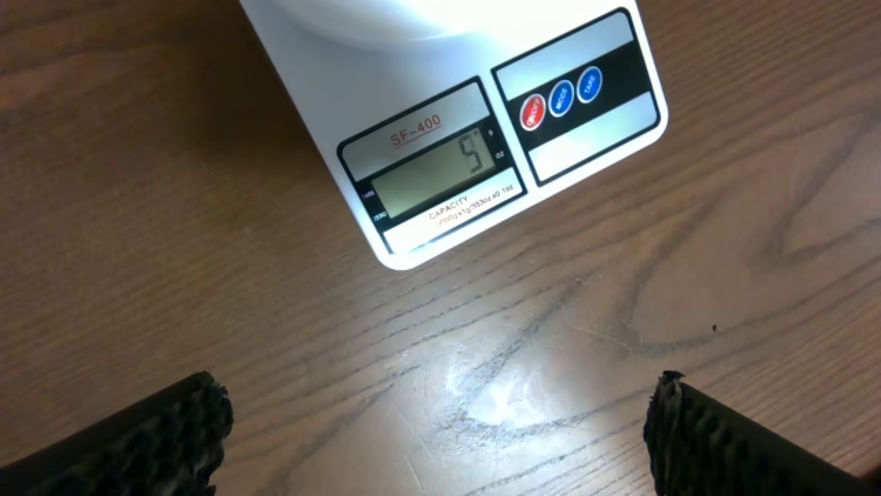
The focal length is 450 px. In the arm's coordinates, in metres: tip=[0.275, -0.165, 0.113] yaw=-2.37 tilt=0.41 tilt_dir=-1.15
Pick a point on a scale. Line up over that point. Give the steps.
Scale: pixel (578, 97)
Where the gripper would land: (404, 301)
Offset right in the picture ≈ 0.075 m
Offset up in the picture ≈ 0.094 m
Picture right, in the arm's axes = (cos(yaw), sin(yaw)) = (cos(-2.37), sin(-2.37)) = (-0.717, -0.697)
Picture up, in the arm's axes = (-sin(yaw), cos(yaw)) = (0.697, -0.717)
Move = offset right * picture right + offset up * picture up = 0.075 * (-0.717, -0.697) + 0.094 * (0.697, -0.717) = (0.012, -0.120) m
New position = tip + move = (0.275, -0.165) + (0.012, -0.120) = (0.287, -0.285) m
Distance to move = sqrt(0.012^2 + (-0.120)^2) = 0.121 m
Lined up before moving (within 0.02 m)? 0.121 >= 0.02, so no
